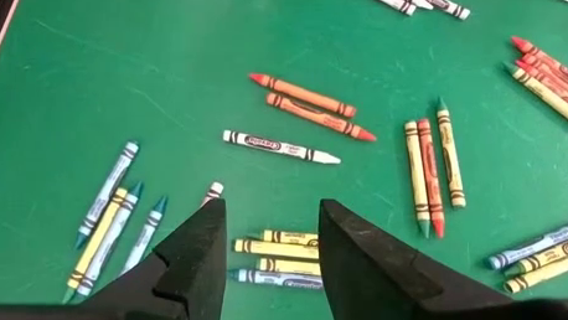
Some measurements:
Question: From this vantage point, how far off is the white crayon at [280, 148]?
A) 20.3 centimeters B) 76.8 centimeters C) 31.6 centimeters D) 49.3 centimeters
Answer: C

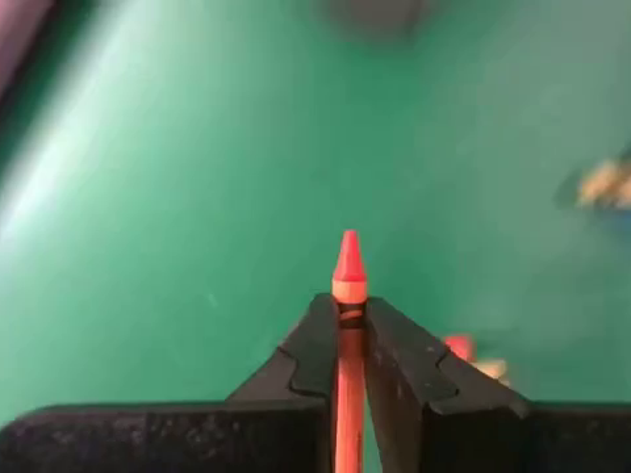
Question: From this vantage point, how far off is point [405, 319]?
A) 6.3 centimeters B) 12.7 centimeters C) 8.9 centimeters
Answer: C

